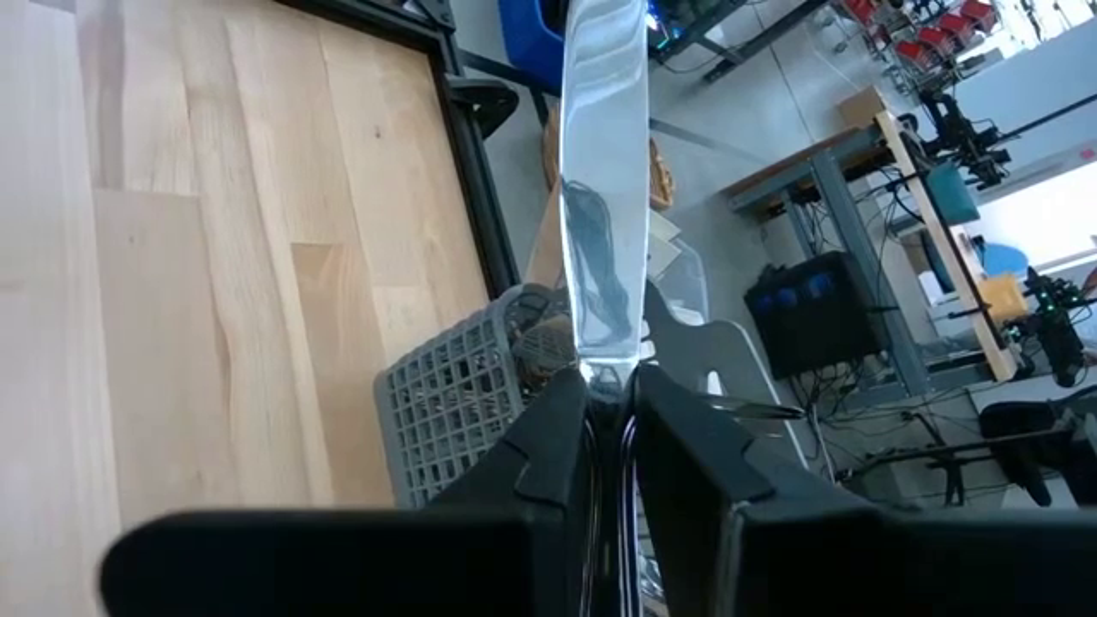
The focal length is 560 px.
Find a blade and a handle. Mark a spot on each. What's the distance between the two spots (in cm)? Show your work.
Blade: pixel (604, 155), depth ~ 11.4 cm
Handle: pixel (604, 357), depth ~ 10.4 cm
Gap across the image ~ 4.0 cm
Depth gap = 11.4 - 10.4 = 1.0 cm
Total distance = sqrt(gap across the image**2 + depth gap**2) = sqrt(4.0**2 + 1.0**2) = 4.1 cm
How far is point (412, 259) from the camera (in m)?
0.403
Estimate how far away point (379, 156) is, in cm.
41.7
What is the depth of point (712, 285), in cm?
259.0
